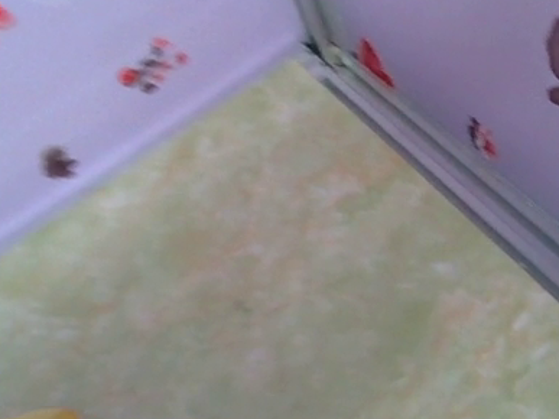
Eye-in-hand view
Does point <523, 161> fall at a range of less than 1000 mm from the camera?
Yep
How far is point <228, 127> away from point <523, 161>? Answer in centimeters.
29.2 cm
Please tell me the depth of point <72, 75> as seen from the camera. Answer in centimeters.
55.9 cm
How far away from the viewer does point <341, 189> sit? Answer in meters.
0.492 m
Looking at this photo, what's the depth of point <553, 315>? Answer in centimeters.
36.8 cm
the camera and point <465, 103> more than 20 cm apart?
Yep
